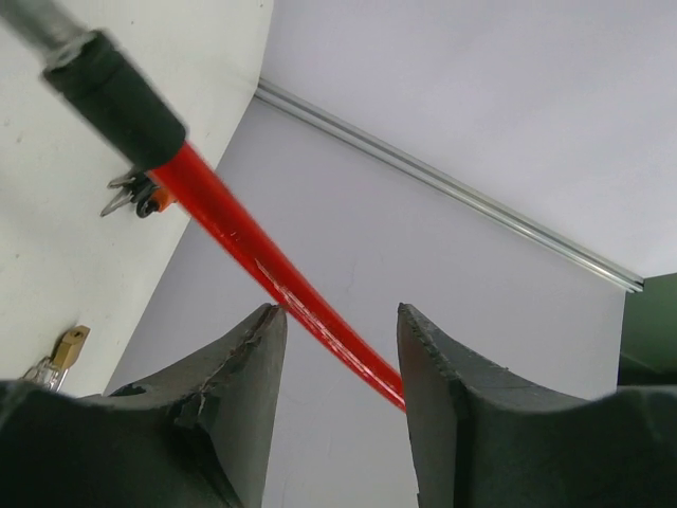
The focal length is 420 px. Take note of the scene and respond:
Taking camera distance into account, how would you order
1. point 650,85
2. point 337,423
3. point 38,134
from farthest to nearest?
point 337,423, point 650,85, point 38,134

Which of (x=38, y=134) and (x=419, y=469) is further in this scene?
(x=38, y=134)

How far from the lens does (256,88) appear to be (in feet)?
2.438

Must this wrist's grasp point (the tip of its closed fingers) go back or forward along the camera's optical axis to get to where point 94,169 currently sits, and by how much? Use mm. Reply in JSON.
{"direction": "forward", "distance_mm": 95}

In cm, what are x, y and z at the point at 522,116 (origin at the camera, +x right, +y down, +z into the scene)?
(27.7, -21.4, 62.4)

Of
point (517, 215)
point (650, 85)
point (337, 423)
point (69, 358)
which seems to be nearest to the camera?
point (69, 358)

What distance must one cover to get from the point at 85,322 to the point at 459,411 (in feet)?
1.208

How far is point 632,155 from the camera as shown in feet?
2.032

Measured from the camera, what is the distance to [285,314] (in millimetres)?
144

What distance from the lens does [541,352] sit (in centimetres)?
83.5

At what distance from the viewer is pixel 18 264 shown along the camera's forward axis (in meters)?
0.206

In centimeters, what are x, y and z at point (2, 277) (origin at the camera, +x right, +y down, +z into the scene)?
(-16.2, 0.9, 19.8)

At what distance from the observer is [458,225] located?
2.745 ft

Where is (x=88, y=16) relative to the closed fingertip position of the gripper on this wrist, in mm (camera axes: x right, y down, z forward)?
(-107, -121, 26)

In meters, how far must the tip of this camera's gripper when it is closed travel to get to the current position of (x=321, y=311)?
0.010

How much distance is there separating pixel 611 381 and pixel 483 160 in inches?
22.08

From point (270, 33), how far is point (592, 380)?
90.7 centimetres

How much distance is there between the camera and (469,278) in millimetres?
819

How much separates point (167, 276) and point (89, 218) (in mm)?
396

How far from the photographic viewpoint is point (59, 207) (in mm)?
223

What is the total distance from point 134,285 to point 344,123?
48.5 centimetres

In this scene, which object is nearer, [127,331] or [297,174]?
[127,331]

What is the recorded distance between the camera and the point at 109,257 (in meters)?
0.338

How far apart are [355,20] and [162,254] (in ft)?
1.342

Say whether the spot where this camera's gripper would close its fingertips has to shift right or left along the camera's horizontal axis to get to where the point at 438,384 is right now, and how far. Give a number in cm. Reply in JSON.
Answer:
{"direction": "right", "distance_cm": 1.9}

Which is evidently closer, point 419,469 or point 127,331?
point 419,469

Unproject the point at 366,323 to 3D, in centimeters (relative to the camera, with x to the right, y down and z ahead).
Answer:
(4.9, 11.5, 73.6)
